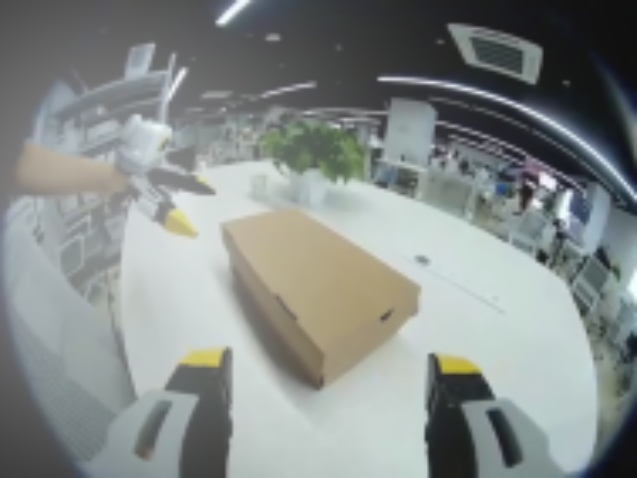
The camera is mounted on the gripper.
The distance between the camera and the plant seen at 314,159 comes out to 60.4 cm.
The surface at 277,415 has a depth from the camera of 17.0 cm.
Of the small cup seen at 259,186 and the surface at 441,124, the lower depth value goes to the small cup seen at 259,186.
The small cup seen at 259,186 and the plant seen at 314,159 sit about 25.2 cm from each other.
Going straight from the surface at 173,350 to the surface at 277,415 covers 16.5 cm.
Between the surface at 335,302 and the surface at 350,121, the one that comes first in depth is the surface at 335,302.
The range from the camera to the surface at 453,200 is 157.2 cm.
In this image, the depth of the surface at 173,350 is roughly 20.6 cm.
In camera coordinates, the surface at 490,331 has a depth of 28.8 cm.
